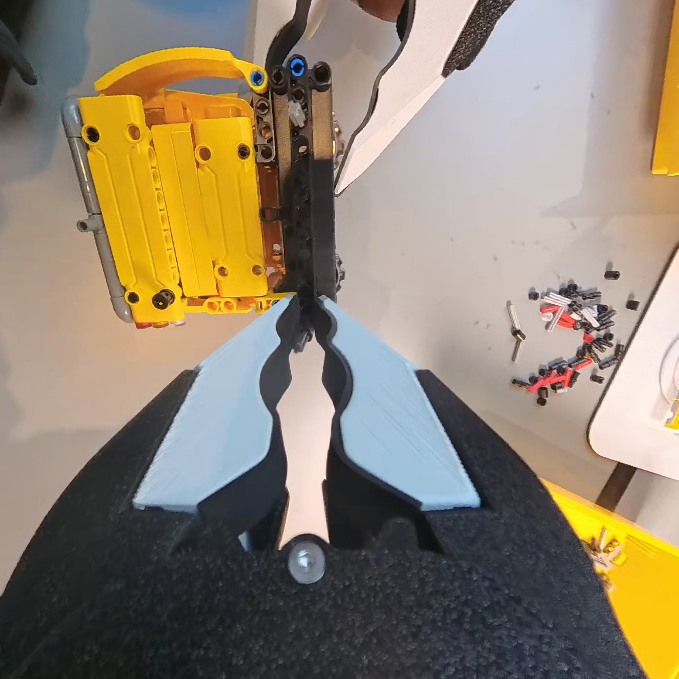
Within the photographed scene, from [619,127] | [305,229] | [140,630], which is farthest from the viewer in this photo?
[619,127]

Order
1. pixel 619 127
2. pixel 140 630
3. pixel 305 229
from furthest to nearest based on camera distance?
1. pixel 619 127
2. pixel 305 229
3. pixel 140 630

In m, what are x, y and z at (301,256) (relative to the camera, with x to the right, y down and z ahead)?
(-0.018, -0.037, 0.154)

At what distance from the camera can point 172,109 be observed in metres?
0.14

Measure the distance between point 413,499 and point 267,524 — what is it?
0.881ft

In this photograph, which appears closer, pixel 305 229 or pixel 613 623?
pixel 613 623

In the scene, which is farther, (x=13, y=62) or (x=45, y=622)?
(x=13, y=62)

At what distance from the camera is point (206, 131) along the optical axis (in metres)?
0.13

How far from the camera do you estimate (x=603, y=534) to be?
0.39 meters

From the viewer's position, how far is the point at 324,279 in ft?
0.51

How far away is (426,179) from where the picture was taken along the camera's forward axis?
27.0 centimetres

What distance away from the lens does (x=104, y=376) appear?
0.769ft

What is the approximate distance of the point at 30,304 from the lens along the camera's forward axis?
0.699 feet

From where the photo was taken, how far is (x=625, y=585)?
398 mm

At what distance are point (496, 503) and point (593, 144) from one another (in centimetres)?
34.8

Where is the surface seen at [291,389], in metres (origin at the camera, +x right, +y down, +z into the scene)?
(-0.040, 0.039, 0.275)

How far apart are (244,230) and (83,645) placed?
13.8cm

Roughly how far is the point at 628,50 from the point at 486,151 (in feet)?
0.46

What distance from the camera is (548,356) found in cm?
33.5

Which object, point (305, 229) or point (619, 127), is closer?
point (305, 229)

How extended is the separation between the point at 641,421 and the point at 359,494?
42.5 cm

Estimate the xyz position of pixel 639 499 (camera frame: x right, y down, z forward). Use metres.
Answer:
(0.316, 0.170, 0.407)

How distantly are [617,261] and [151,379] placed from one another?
1.323 ft
